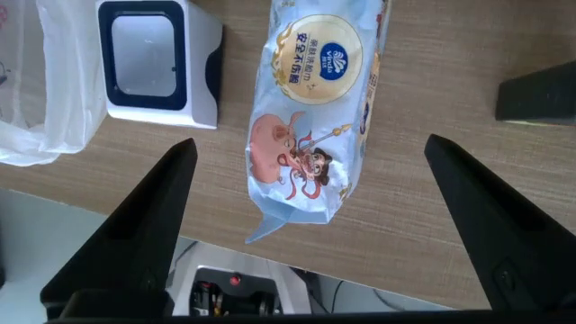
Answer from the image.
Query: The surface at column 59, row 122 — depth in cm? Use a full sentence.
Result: Along the camera's viewing axis, the surface at column 59, row 122 is 28.3 cm out.
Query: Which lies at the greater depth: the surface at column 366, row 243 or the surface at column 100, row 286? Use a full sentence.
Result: From the camera's viewpoint, the farther of the surface at column 366, row 243 and the surface at column 100, row 286 is the surface at column 366, row 243.
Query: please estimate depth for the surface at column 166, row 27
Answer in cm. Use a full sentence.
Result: The surface at column 166, row 27 appears at a camera distance of 25.7 cm.
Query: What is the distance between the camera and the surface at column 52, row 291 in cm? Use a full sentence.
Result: The surface at column 52, row 291 appears at a camera distance of 6.3 cm.
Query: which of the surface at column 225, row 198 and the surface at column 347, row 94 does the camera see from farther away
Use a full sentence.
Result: In this photo, of the surface at column 225, row 198 and the surface at column 347, row 94, the more distant one is the surface at column 225, row 198.
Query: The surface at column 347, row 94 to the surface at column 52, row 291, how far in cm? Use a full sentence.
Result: A string stretched from the surface at column 347, row 94 to the surface at column 52, row 291 would measure 17.6 cm.
